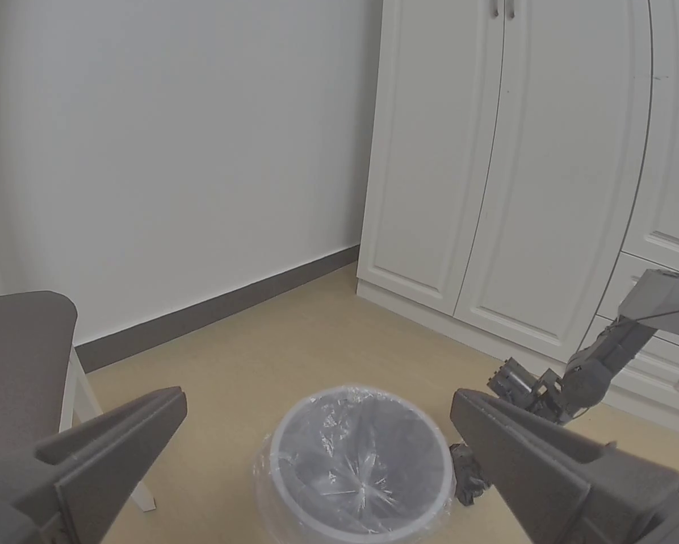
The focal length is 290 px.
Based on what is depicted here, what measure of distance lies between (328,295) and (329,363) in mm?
395

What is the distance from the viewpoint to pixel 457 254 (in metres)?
0.885

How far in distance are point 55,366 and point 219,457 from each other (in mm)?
479

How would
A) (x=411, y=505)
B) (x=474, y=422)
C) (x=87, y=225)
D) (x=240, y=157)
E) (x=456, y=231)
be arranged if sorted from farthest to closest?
1. (x=456, y=231)
2. (x=240, y=157)
3. (x=87, y=225)
4. (x=411, y=505)
5. (x=474, y=422)

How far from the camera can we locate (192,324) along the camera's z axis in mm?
848

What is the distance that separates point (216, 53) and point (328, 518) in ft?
3.124

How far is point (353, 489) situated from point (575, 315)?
734mm

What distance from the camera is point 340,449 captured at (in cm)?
40.5

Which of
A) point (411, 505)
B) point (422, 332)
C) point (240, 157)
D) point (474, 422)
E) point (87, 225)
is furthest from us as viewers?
point (422, 332)

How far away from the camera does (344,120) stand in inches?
42.87

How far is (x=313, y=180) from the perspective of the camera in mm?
1066

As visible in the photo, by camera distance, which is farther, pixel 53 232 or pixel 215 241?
pixel 215 241

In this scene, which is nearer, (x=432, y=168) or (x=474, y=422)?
(x=474, y=422)

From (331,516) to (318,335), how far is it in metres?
0.680

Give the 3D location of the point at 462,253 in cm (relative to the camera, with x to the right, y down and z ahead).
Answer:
(38.0, -5.4, 87.2)

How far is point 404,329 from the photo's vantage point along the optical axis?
101.9cm

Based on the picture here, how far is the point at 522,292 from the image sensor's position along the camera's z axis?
79.1 centimetres

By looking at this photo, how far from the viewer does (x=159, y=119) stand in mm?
567

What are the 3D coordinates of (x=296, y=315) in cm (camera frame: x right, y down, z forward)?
(-15.2, 15.5, 102.6)

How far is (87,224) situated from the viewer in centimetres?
52.0

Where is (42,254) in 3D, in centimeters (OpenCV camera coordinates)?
(-64.3, -2.5, 45.3)

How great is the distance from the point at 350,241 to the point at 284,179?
540mm

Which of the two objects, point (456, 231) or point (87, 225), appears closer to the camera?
point (87, 225)
